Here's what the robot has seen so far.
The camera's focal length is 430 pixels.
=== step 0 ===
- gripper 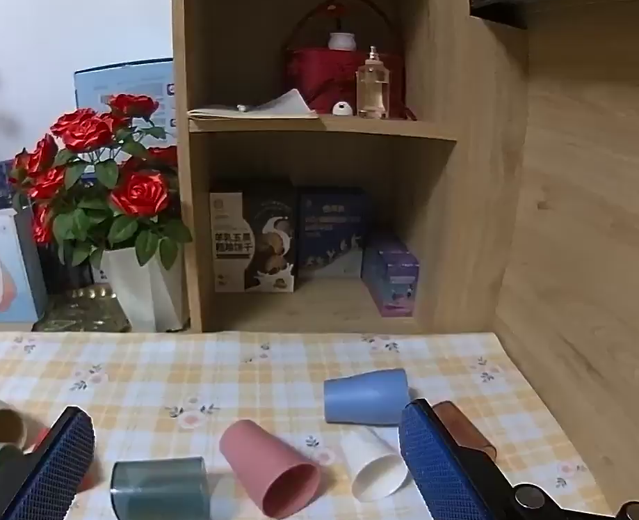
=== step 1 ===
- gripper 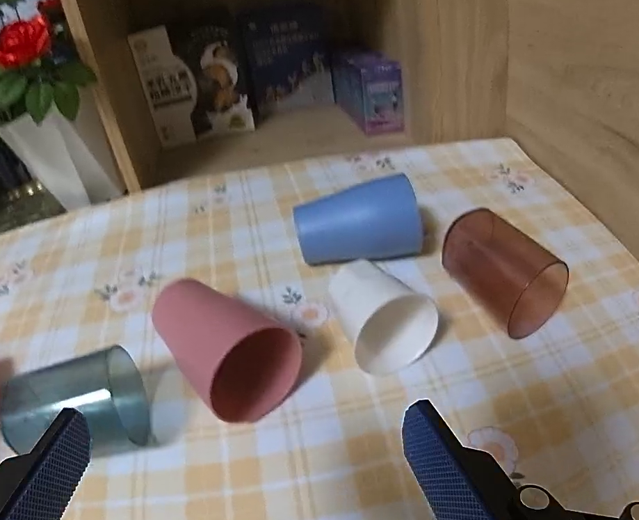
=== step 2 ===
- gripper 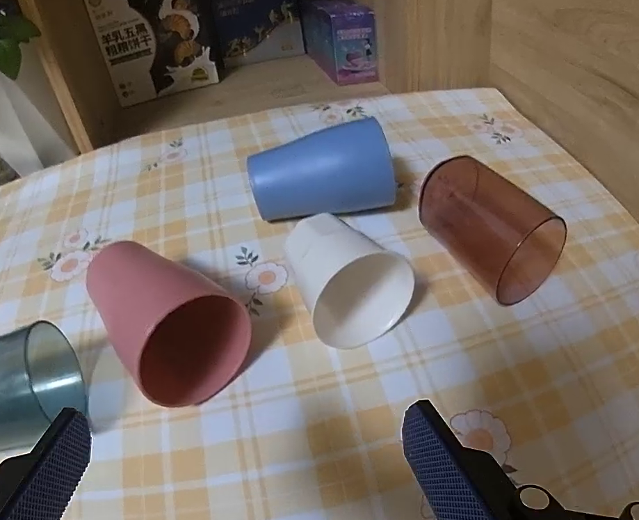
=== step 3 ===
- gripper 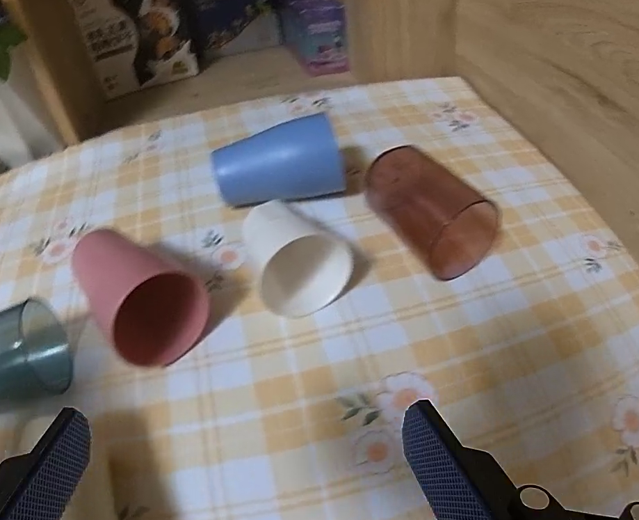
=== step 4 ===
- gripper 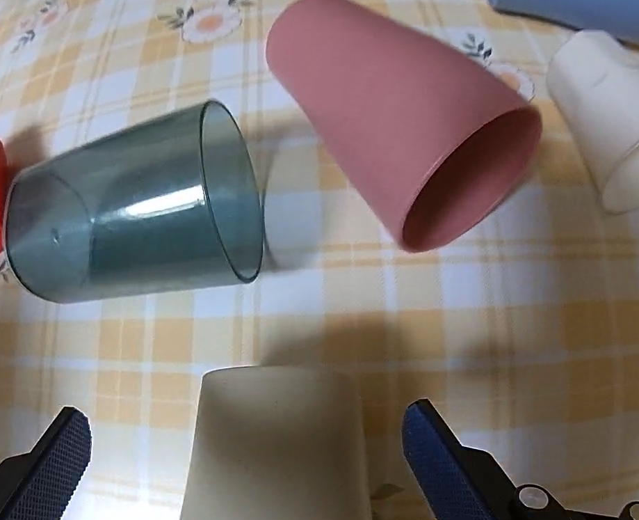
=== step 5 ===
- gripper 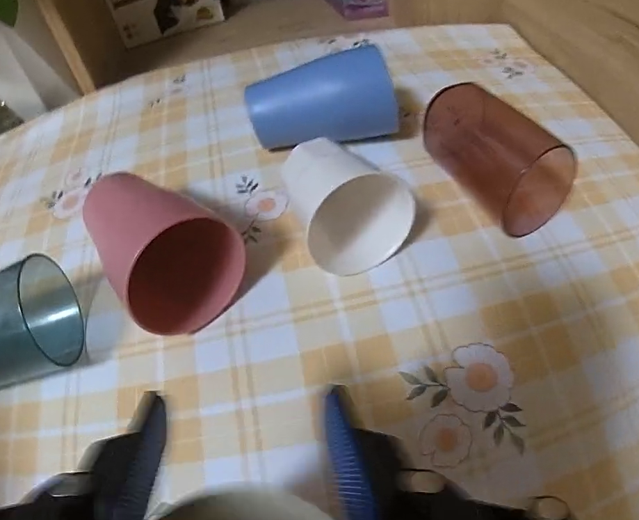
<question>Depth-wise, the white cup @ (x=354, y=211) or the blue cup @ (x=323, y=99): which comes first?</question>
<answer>white cup</answer>
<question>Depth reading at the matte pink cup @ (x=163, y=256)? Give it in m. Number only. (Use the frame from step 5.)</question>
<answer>0.261</answer>
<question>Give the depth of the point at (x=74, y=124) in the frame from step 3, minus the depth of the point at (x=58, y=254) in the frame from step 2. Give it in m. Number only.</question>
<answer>0.144</answer>
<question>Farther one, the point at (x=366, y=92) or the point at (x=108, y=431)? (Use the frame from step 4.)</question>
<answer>point at (x=108, y=431)</answer>
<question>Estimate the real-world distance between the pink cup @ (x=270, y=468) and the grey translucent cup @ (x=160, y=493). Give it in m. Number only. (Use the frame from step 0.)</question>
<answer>0.108</answer>
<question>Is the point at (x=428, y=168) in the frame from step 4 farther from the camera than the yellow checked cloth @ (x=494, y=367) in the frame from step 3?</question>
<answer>nope</answer>
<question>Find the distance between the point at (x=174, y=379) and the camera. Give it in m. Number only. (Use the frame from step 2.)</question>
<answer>0.232</answer>
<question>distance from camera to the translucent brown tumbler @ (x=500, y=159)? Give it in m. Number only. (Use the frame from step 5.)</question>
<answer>0.232</answer>
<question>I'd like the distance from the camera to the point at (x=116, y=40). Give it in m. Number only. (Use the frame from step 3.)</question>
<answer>0.591</answer>
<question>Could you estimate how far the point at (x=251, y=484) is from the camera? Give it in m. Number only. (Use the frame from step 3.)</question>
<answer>0.218</answer>
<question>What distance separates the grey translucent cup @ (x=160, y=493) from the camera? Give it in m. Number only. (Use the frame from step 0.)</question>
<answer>0.337</answer>
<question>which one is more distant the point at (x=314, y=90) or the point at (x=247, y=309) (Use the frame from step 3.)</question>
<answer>point at (x=314, y=90)</answer>
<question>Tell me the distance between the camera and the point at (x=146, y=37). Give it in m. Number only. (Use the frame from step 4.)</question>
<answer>0.243</answer>
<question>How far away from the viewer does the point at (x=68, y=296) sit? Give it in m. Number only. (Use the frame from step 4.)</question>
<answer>0.155</answer>
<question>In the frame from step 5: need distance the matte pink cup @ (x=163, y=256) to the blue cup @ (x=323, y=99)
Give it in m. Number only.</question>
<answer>0.154</answer>
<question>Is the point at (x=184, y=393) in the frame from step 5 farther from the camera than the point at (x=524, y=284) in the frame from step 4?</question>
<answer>yep</answer>
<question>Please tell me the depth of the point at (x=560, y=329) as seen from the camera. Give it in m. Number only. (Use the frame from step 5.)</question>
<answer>0.221</answer>
